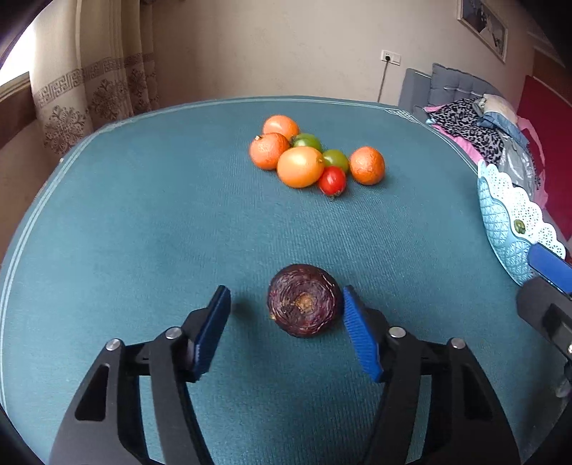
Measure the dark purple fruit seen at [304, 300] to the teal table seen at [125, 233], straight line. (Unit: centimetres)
Around 15.2 cm.

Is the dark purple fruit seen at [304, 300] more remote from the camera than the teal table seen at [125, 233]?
No.

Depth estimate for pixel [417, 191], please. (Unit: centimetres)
Around 21.9 cm.

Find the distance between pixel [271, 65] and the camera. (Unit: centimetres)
Around 104.6 cm.

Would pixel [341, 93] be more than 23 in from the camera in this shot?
Yes.

